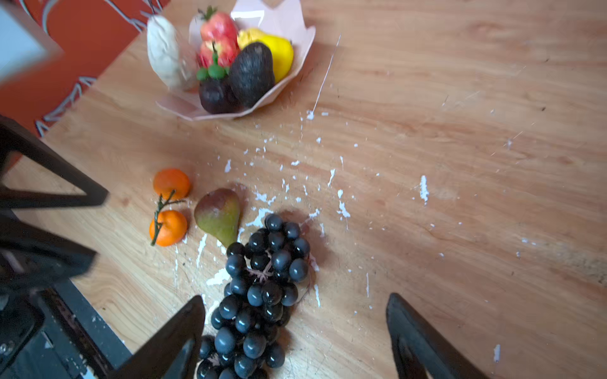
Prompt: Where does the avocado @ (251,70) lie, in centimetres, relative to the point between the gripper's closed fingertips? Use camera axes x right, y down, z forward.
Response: (-5.4, -17.6, 15.4)

